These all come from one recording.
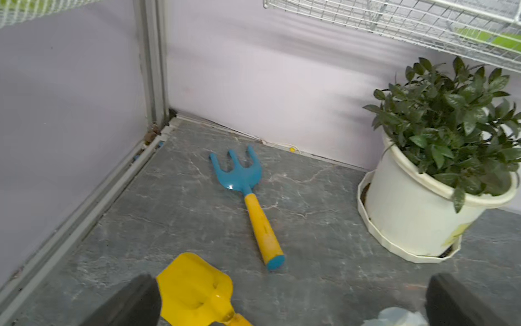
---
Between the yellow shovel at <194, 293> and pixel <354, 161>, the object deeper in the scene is pixel <354, 161>.
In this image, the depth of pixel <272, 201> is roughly 0.445 metres.
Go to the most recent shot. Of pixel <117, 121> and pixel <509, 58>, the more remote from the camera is pixel <117, 121>.
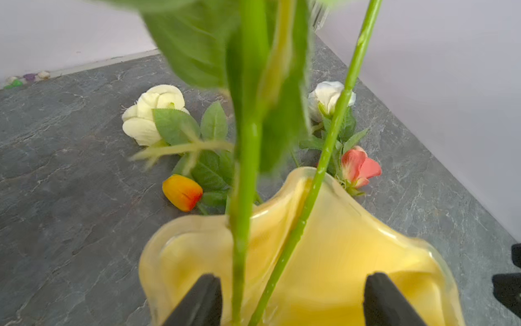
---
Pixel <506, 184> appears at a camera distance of 0.447 metres.
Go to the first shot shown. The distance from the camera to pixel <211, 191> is 0.443 metres.
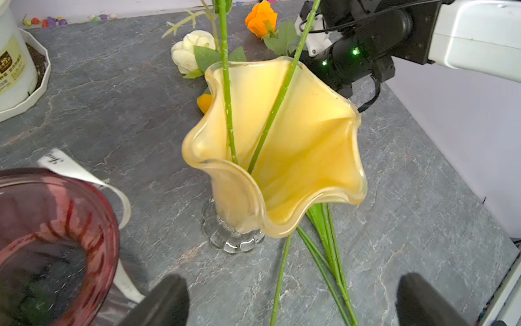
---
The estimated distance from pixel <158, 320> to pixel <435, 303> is 0.076 metres.
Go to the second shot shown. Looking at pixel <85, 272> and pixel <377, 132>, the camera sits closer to pixel <85, 272>.
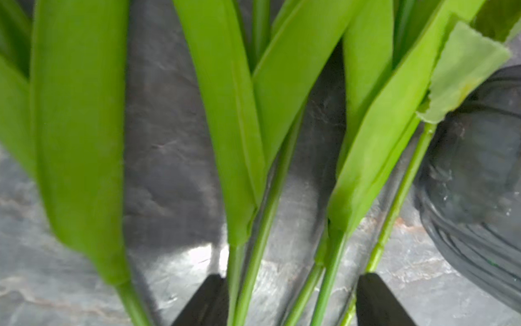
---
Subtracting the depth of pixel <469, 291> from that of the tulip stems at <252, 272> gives -0.075 metres.
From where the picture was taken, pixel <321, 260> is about 0.123 metres away.
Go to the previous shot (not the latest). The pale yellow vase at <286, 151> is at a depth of 0.285 metres.
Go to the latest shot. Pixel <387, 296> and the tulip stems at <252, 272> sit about 0.053 metres from each other.
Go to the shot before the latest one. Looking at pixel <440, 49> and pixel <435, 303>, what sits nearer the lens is pixel <435, 303>.
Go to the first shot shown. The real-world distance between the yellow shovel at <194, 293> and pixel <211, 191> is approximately 0.151 metres.
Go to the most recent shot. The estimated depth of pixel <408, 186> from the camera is 0.126 metres.
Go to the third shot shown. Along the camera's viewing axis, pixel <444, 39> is 0.214 metres out.
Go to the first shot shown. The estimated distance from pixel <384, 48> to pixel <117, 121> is 0.441 metres.
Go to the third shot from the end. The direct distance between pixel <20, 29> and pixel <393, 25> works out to 0.573 metres.
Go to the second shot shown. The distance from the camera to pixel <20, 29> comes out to 0.361 metres.
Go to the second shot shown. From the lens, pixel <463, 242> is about 0.420 metres away.
